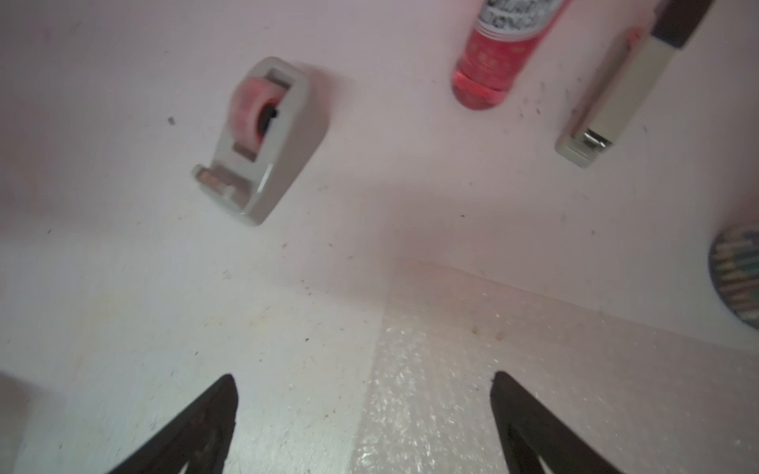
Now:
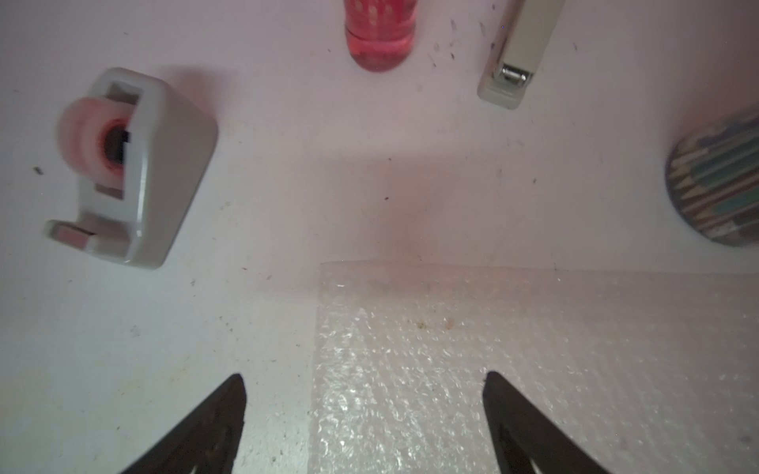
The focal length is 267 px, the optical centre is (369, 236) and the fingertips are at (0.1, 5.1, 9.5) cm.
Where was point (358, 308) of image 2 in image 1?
[424, 303]
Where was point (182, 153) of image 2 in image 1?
[305, 137]
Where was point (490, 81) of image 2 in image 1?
[569, 140]
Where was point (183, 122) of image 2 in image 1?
[313, 112]
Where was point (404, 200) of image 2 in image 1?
[477, 221]
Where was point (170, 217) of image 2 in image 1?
[279, 186]
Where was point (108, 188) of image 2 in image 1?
[248, 151]
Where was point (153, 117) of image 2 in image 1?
[299, 103]
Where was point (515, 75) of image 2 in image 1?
[595, 141]
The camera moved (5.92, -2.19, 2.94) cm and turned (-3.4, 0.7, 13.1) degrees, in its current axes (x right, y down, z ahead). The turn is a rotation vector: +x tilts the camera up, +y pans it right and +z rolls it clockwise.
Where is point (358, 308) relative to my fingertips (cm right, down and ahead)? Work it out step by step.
In image 1: (424, 303)
Lens distortion: small
Corrected for the turn = (424, 303) rotated by (3.4, -0.7, -13.1) degrees = (432, 273)
Shift in x = 432 - 358 = 74 px
Pixels from centre = 432 - 369 = 63 px
Depth = (focal length * move right - pixels from centre * move ahead) / shift = (267 * 5.92 - 63 * 2.94) / 74 = (1580.64 - 185.22) / 74 = 1395.42 / 74 = 18.9 cm
Right of the camera ~ -0.8 cm
Down from the camera ~ 4.8 cm
Offset = (right, down, depth) - fingertips = (-0.8, 4.8, 18.9) - (0.1, 5.1, 9.5) = (-0.9, -0.3, 9.4) cm
Between the fingers? no
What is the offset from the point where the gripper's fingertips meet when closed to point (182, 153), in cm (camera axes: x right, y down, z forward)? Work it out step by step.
In image 1: (305, 137)
Lens distortion: small
Corrected for the turn = (305, 137) rotated by (3.4, -0.7, -13.1) degrees = (277, 136)
Shift in x = 277 - 182 = 95 px
Pixels from centre = 277 - 369 = -92 px
Depth = (focal length * move right - pixels from centre * move ahead) / shift = (267 * 5.92 - (-92) * 2.94) / 95 = (1580.64 - (-270.48)) / 95 = 1851.12 / 95 = 19.5 cm
Right of the camera ~ -13.6 cm
Down from the camera ~ -5.7 cm
Offset = (right, down, depth) - fingertips = (-13.6, -5.7, 19.5) - (0.1, 5.1, 9.5) = (-13.7, -10.8, 10.0) cm
Between the fingers? no
